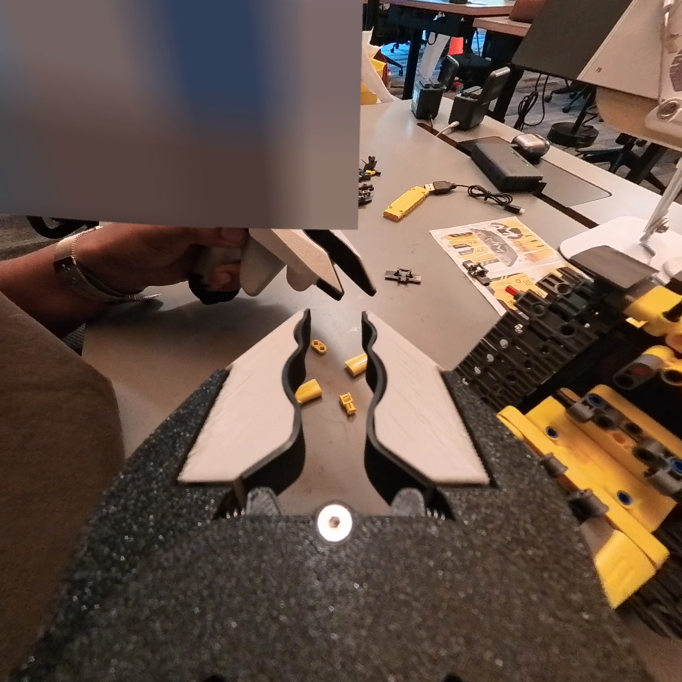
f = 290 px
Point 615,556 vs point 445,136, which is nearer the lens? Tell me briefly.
Point 615,556.
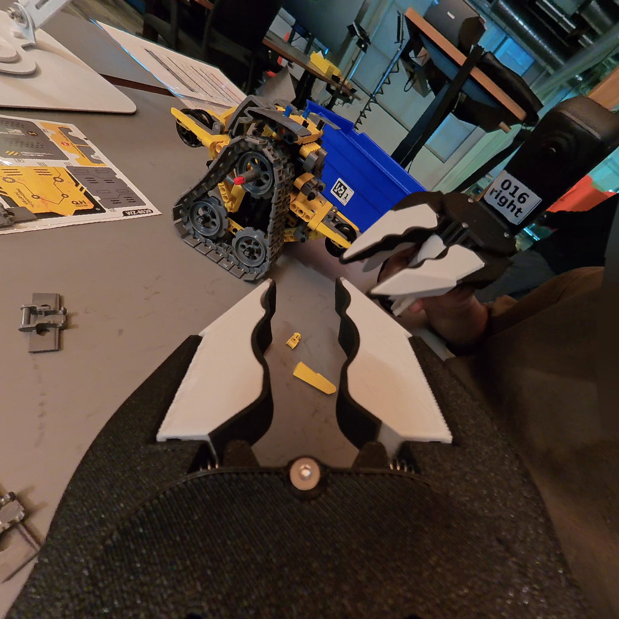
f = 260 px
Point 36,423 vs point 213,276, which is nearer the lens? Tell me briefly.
Point 36,423.
